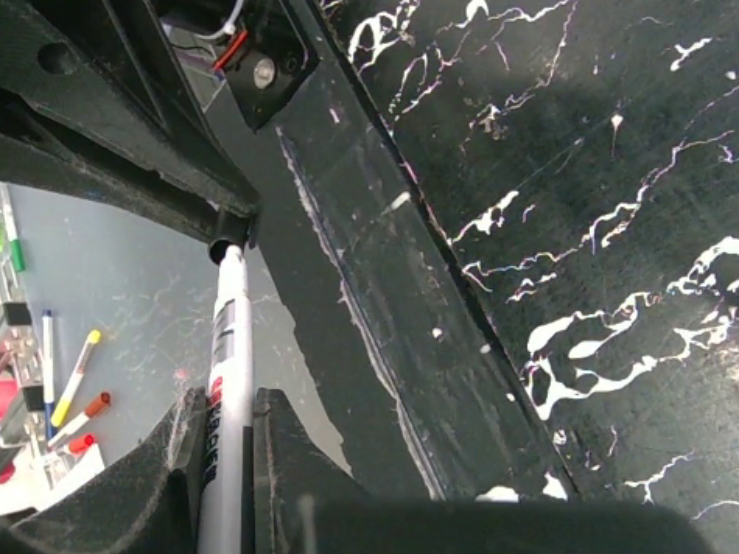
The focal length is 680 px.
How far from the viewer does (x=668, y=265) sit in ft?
0.973

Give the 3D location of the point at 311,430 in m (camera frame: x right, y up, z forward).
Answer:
(-0.038, -0.098, 0.426)

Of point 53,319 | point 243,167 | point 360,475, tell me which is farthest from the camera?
point 53,319

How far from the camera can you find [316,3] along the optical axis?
0.438m

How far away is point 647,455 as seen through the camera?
0.298 metres

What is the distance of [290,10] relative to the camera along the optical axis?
17.56 inches

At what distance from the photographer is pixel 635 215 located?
1.002 feet

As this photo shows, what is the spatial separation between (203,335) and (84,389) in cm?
21.5

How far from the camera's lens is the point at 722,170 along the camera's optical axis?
0.285 meters

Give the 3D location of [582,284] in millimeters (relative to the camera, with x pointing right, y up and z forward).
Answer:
(93, -4, 318)

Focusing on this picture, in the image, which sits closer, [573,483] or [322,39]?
[573,483]

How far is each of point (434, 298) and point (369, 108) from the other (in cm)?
12.1

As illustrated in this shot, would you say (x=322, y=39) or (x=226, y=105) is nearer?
(x=322, y=39)

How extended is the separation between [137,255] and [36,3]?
423 millimetres

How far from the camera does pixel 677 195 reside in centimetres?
29.5

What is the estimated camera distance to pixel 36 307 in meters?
0.712

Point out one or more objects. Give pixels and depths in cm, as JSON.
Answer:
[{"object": "marker", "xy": [226, 363], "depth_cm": 14.8}]

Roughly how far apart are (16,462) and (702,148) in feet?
2.666
